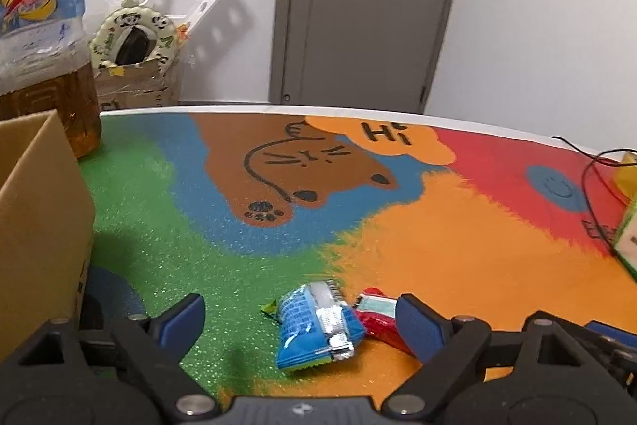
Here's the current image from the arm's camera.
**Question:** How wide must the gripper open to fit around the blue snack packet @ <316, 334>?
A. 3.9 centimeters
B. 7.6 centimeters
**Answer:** A

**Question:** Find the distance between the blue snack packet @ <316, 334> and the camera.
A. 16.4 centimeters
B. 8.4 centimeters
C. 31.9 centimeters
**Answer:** A

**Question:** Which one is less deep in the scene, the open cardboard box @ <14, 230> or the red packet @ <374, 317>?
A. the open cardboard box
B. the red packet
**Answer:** A

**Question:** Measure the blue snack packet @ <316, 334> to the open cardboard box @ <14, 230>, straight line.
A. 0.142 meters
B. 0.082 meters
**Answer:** A

